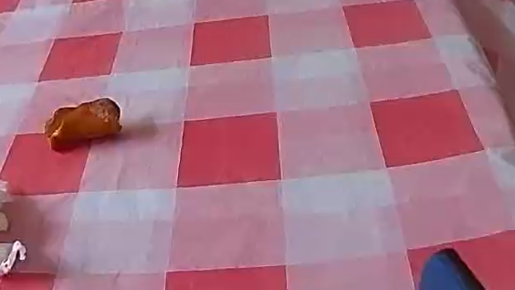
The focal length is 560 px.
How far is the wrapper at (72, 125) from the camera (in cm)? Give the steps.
Actual size ≈ 4.8 cm
Edges: (45, 132), (121, 114)
Size in the image = √((121 − 45)² + (132 − 114)²) = 78 px
Distance from the camera = focal length × actual size / size in the image = 560 × 4.8 / 78 = 34.5 cm
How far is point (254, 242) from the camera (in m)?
0.26
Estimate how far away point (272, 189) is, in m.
0.28
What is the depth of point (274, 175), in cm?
29.2
